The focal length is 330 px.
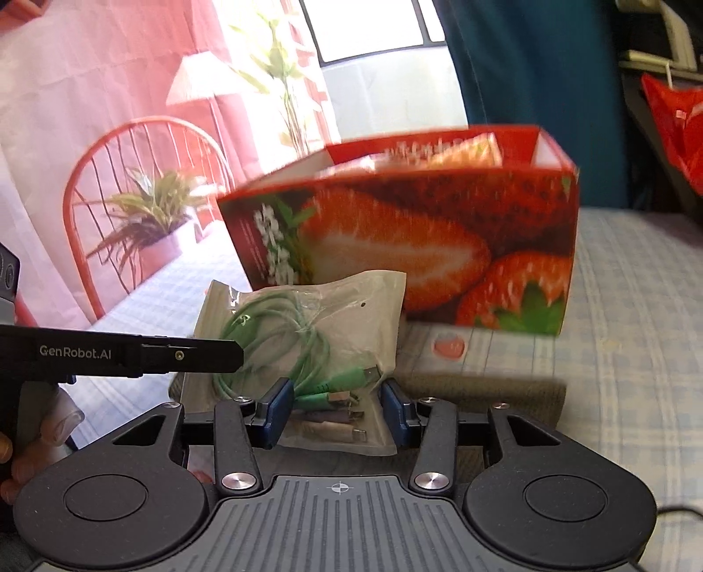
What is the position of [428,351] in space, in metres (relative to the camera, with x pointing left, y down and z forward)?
(-0.069, 0.033, 0.243)

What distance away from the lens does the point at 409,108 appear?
5.634ft

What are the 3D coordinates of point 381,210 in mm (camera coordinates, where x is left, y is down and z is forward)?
(-31, -68, 222)

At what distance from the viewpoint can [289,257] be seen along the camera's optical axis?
0.967 feet

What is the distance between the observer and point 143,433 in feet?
0.233

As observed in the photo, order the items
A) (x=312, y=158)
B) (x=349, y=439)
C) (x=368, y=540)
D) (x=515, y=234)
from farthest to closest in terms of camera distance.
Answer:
1. (x=312, y=158)
2. (x=515, y=234)
3. (x=349, y=439)
4. (x=368, y=540)

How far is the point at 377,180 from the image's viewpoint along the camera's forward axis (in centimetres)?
21.1

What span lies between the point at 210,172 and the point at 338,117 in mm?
1506

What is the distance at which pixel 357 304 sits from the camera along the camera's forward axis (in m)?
0.161

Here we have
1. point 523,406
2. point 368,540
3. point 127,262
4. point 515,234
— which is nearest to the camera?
point 368,540

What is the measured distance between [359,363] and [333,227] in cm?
14.0

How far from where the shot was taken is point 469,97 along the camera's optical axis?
41.1 centimetres

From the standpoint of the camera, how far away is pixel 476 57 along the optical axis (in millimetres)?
362

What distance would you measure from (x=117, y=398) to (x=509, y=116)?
2.141 feet

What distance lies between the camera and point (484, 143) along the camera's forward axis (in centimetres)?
26.4

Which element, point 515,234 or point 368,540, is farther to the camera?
point 515,234

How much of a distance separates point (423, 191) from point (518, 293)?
9.8 cm

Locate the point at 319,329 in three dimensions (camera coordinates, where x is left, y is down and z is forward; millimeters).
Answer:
(9, 11, 163)

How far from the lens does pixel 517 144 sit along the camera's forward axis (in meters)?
0.316

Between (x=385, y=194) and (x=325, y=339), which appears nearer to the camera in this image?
(x=325, y=339)

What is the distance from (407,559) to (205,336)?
168 millimetres

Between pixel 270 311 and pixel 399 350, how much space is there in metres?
0.116

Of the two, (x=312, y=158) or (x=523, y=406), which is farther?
(x=312, y=158)
